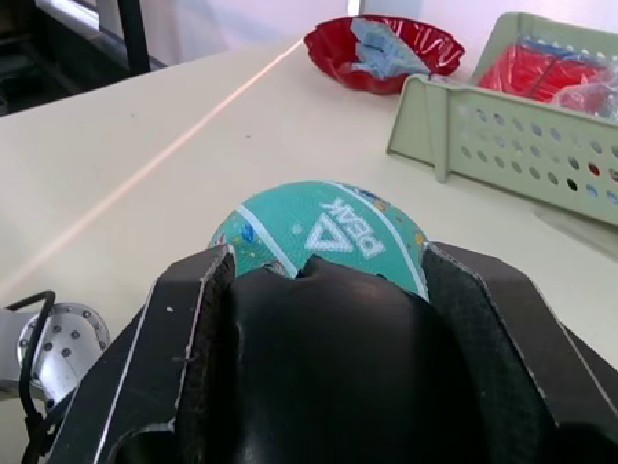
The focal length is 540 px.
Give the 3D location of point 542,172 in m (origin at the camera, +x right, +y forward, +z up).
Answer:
(0.242, 0.563, 0.062)

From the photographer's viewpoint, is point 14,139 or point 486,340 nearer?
point 486,340

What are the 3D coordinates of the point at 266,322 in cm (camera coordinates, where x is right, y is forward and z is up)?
(-0.6, 7.4, -1.2)

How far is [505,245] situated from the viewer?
1.788 ft

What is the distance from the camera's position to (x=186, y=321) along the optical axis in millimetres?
67

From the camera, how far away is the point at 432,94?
573 mm

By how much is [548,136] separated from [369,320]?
1.732 feet

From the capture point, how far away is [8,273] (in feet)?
1.625

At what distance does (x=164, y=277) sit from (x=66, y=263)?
1.578 ft

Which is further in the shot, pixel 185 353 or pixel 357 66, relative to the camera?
pixel 357 66

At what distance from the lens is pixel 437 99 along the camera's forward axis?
0.574 m

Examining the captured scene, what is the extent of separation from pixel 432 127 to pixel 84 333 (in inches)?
16.65

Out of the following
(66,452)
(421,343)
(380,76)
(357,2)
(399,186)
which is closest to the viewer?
(66,452)

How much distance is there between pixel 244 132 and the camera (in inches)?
27.44

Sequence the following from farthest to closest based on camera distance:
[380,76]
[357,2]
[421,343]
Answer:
[357,2] > [380,76] > [421,343]

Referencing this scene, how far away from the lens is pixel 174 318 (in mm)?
68

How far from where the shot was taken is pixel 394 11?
1.030 meters

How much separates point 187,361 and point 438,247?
0.152ft

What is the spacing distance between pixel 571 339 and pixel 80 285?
488 mm

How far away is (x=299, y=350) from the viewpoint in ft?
0.233

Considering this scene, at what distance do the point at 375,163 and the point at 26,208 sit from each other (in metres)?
0.402

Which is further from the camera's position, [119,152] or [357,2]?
[357,2]

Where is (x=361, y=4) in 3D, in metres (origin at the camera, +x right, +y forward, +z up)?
(0.106, 1.077, 0.460)
